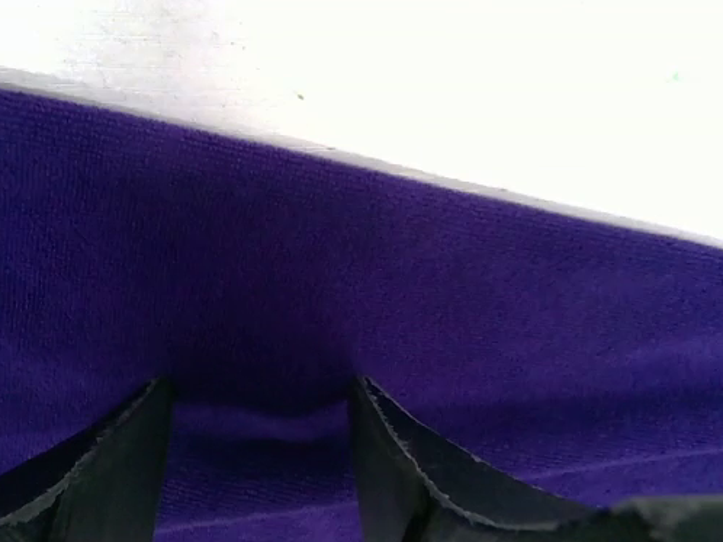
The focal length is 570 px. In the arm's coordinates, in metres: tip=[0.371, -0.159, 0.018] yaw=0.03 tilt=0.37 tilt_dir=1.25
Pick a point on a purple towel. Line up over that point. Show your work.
Purple towel: at (32, 256)
Going straight down, the gripper lands at: (259, 370)
Error right in the image ≈ -0.052 m
Error up in the image ≈ 0.037 m
Image right, in the arm's axes = (cos(yaw), sin(yaw)) = (cos(0.03), sin(0.03)) = (1.000, 0.030)
Image up, in the arm's axes = (-sin(yaw), cos(yaw)) = (-0.030, 1.000)
Move = error right · image right + error up · image up = -0.052 · (1.000, 0.030) + 0.037 · (-0.030, 1.000) = (-0.053, 0.035) m
Goal = tip + move = (0.371, -0.159) + (-0.053, 0.035) = (0.318, -0.124) m
Length of the move = √((-0.053)² + 0.035²) = 0.064 m
Lined up already (within 0.02 m)? 0.064 ≥ 0.02, so no
